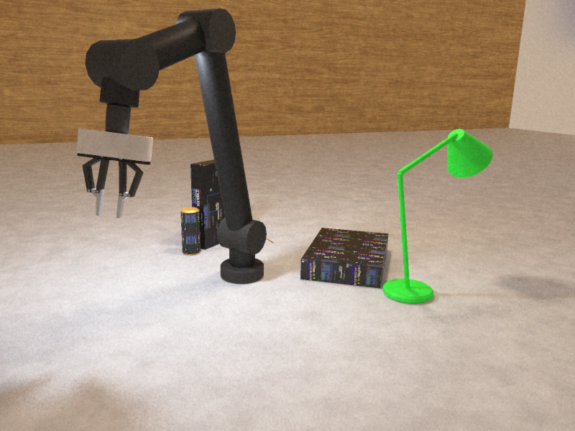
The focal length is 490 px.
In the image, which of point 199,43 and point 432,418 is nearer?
point 432,418

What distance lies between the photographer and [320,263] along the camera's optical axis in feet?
4.116

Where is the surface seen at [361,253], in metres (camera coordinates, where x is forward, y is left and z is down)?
(1.312, -0.198, 0.100)

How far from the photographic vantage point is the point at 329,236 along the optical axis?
144.7cm

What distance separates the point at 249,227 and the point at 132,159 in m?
0.403

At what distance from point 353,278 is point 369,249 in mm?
132

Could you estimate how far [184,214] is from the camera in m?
1.405

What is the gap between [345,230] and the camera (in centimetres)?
150.6

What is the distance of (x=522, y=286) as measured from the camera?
1257 millimetres

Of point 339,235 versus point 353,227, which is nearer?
point 339,235

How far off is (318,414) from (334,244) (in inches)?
26.05

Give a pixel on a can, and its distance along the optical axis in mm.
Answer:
[190, 230], 1416 mm

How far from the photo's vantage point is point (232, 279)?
4.068ft

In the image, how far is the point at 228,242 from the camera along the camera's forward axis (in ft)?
4.073

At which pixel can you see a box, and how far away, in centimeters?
(346, 258), 127.2 centimeters

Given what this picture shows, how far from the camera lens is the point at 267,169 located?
9.346 feet

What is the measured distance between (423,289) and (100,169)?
77.4 centimetres

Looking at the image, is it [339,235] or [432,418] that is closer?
[432,418]

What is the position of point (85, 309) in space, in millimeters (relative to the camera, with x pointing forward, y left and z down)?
(1093, 448, 208)
